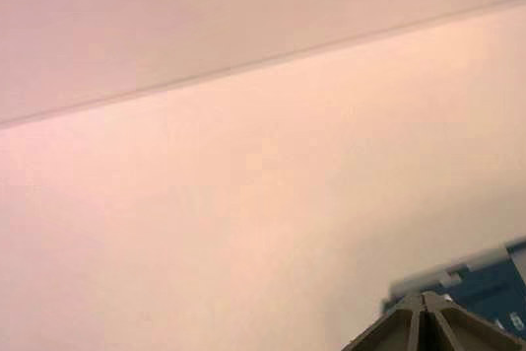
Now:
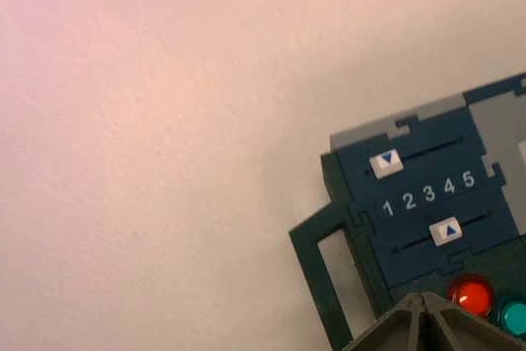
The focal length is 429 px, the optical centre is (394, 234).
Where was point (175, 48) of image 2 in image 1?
[257, 214]
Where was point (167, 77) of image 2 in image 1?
[249, 237]
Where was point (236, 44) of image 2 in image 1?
[307, 210]
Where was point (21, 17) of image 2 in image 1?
[143, 195]
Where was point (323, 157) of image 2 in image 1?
[383, 302]
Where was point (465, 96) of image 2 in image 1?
[506, 246]
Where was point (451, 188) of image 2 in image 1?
[502, 330]
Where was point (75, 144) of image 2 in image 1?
[165, 293]
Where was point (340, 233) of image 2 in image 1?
out of view
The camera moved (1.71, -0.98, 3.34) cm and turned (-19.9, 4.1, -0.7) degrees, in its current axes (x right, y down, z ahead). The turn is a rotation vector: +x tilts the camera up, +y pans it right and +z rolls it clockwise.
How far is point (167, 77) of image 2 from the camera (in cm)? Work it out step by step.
In image 1: (249, 237)
Lens distortion: small
Without the rotation = (249, 237) rotated by (19.9, -4.1, 0.7) degrees = (204, 78)
Disparity in x = 204 - 167 = 37 px
Pixels from centre = 204 - 394 = -190 px
Depth = (focal length · move right - pixels from centre · move ahead) / disparity = (429 · 1.71 - (-190) · 3.34) / 37 = (733.59 - (-634.6)) / 37 = 1368.19 / 37 = 37.0 cm
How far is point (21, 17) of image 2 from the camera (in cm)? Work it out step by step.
In image 1: (143, 195)
Lens distortion: small
Without the rotation = (143, 195) rotated by (19.9, -4.1, 0.7) degrees = (72, 23)
Disparity in x = 72 - 21 = 51 px
Pixels from centre = 72 - 394 = -322 px
Depth = (focal length · move right - pixels from centre · move ahead) / disparity = (429 · 1.71 - (-322) · 3.34) / 51 = (733.59 - (-1075.48)) / 51 = 1809.07 / 51 = 35.5 cm
